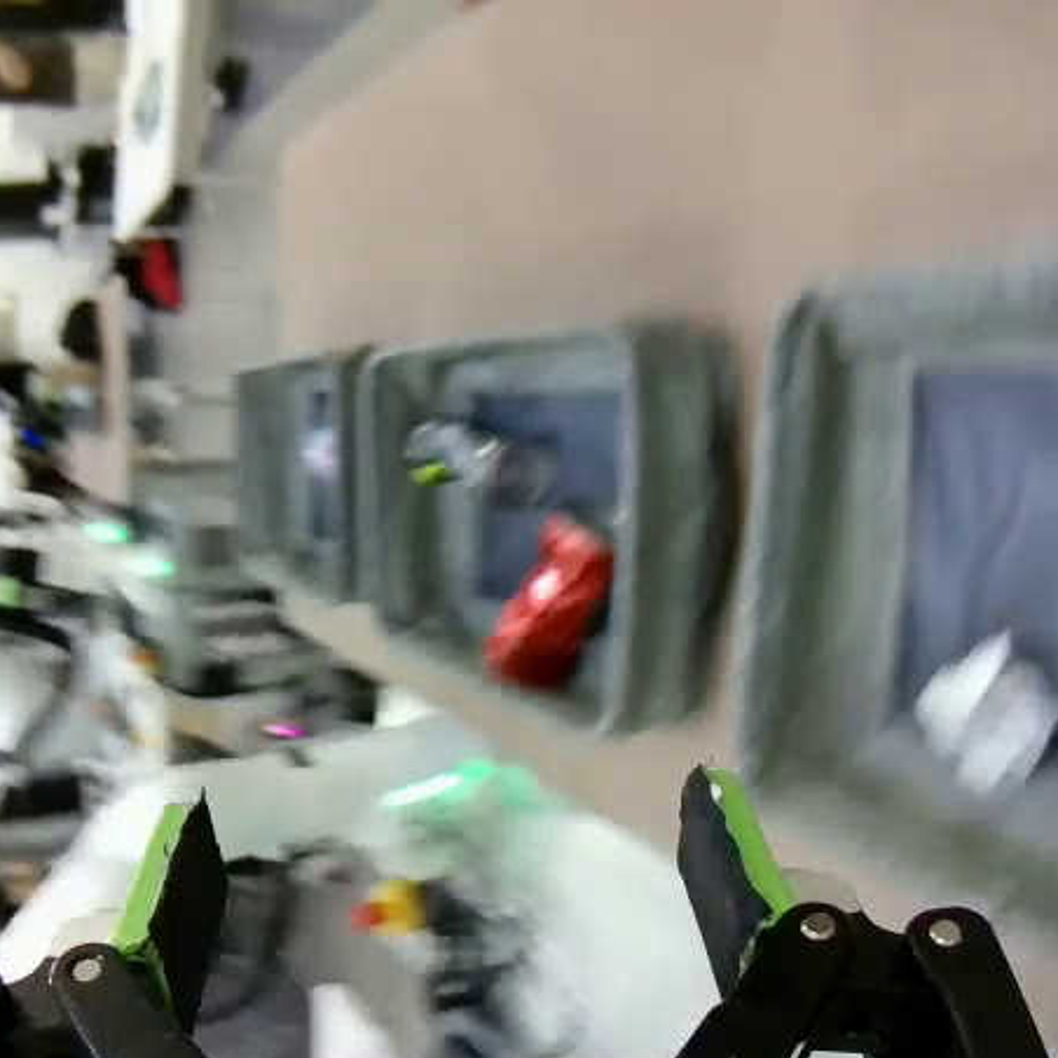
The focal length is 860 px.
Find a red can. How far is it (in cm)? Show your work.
Pixel: (546, 605)
Opposite edges: (518, 590), (597, 630)
Span in pixels = √((597 − 518)² + (630 − 590)²) = 89 px
Real span ≈ 5.6 cm
Distance from the camera = focal length × real span ÷ span in pixels = 860 × 5.6 ÷ 89 = 54.1 cm
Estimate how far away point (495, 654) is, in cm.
55.9
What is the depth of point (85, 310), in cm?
230.7
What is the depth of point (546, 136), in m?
0.537
